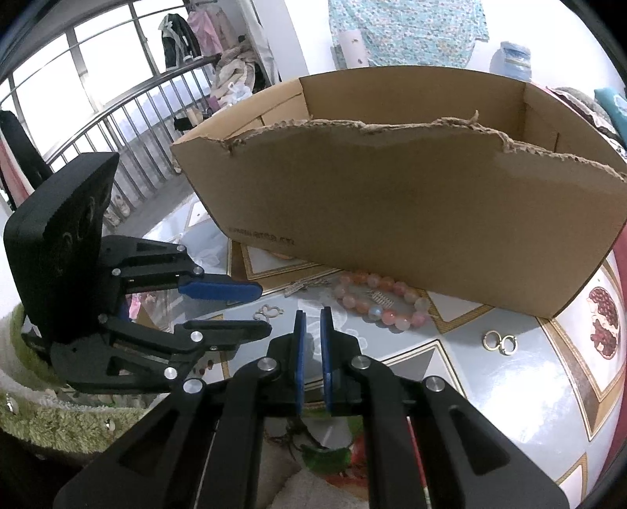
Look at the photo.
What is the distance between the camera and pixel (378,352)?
Looks like 5.1 inches.
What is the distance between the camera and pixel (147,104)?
Looks like 62.9 inches.
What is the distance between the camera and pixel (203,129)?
Looks like 6.9 inches.
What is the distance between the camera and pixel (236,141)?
Looks like 4.6 inches.
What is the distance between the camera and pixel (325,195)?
Looks like 4.9 inches.
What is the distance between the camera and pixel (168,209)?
Looks like 61.6 inches.
